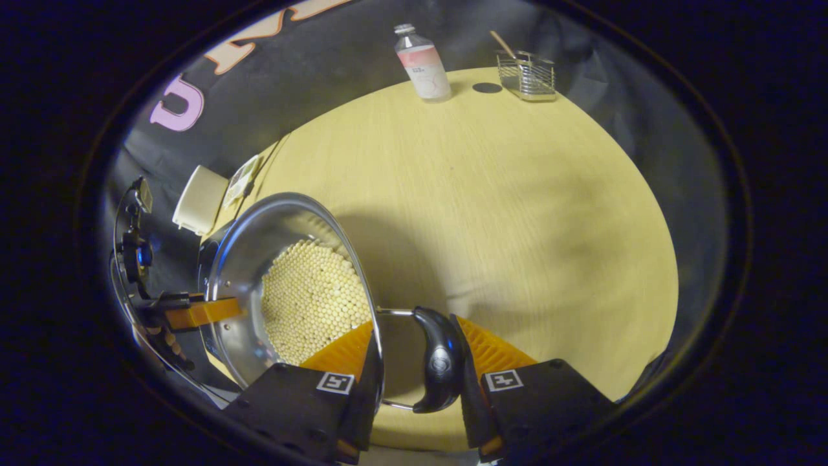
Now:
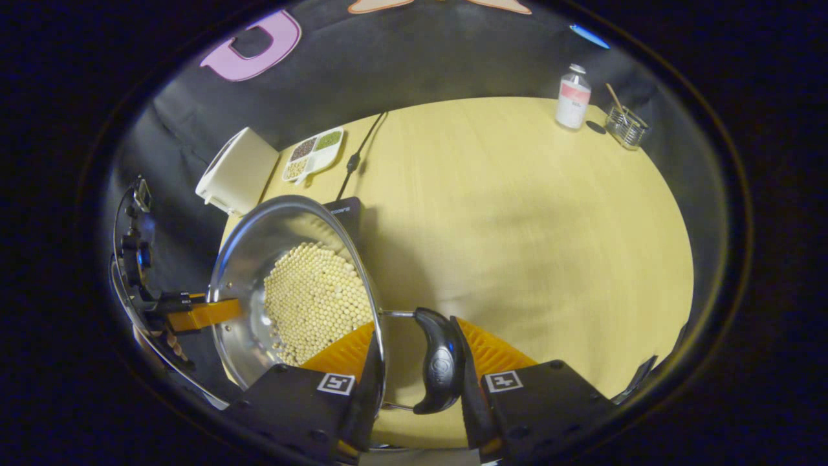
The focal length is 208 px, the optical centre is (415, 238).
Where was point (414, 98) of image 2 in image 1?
[306, 115]
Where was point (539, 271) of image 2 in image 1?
hidden
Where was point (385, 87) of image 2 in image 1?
[279, 115]
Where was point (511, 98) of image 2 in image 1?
[393, 87]
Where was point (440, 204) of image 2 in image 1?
hidden
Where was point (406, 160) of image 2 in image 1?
[281, 179]
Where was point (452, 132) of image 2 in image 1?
[316, 144]
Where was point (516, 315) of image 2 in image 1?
hidden
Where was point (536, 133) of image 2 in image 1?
[388, 120]
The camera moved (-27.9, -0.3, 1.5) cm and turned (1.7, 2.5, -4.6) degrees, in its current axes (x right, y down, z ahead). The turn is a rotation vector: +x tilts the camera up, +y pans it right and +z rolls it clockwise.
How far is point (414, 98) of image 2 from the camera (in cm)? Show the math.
Same point in image 1: (306, 115)
Lens distortion: too large to triangulate
Estimated depth ~ 39.2 cm
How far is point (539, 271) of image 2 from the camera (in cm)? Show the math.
Same point in image 1: hidden, so can't triangulate
Estimated depth ~ 22.4 cm
